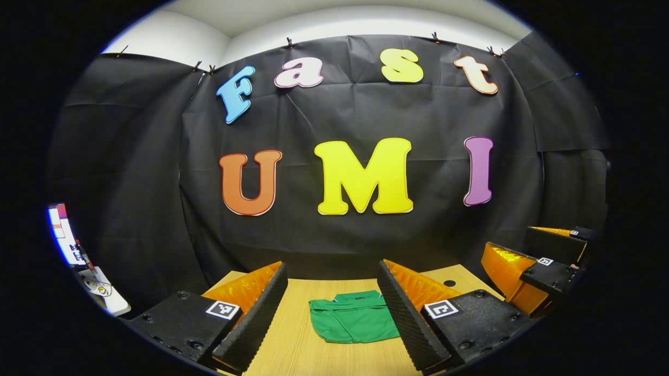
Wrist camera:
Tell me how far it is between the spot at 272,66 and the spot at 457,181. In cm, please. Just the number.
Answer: 79.7
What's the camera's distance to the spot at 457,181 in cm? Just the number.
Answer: 43.3
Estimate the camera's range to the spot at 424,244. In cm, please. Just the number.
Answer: 48.4
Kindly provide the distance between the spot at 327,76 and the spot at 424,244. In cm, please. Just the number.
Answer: 70.9
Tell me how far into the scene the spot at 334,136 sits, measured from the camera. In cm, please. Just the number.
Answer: 48.0
